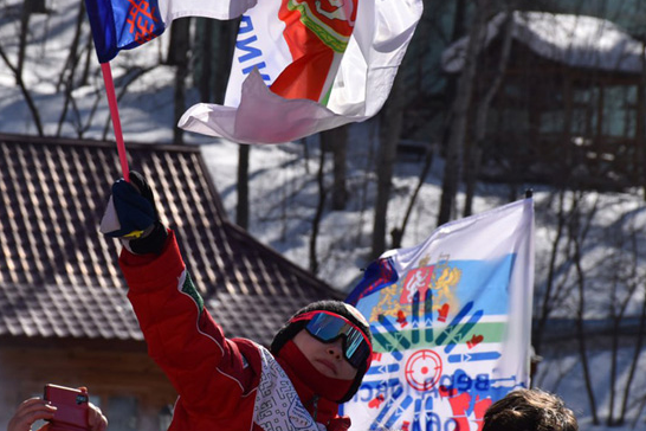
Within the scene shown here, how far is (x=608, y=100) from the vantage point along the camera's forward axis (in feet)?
217

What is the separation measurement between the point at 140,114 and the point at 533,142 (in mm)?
11321

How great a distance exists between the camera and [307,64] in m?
9.21

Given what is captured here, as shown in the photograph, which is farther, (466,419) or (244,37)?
(466,419)

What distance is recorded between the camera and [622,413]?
1686 inches

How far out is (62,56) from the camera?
77990 mm

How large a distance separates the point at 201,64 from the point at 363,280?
55499mm

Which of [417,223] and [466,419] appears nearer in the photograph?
[466,419]

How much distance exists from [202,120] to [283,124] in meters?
0.28

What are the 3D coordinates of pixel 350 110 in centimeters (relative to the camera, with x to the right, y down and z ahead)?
(9, -36, 902)

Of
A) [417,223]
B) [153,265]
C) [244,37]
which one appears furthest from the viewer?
[417,223]

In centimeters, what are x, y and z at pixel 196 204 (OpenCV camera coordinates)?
(-158, -14, 3334)

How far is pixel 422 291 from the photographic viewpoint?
13.9 meters

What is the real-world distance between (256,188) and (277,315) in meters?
26.7

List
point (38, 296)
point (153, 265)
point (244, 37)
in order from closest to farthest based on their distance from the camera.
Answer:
point (153, 265) < point (244, 37) < point (38, 296)

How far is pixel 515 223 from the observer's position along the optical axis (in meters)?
14.1

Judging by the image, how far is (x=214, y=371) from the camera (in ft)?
20.8

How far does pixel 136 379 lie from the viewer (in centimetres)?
2993

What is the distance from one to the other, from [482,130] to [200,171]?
13.9 metres

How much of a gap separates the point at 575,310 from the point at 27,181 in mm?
18296

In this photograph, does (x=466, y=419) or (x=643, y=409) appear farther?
(x=643, y=409)

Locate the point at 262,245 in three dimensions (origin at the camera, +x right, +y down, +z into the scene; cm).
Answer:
(-75, 37, 3281)

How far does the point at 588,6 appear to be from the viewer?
68.9 metres
